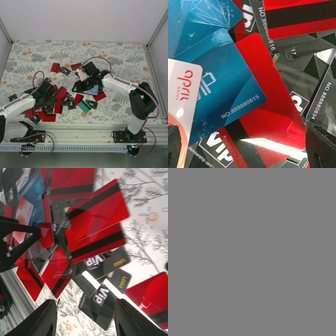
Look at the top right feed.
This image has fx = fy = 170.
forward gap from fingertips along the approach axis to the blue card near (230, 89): 2.1 centimeters
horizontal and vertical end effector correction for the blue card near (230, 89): Left: 0.8 centimeters and up: 1.7 centimeters
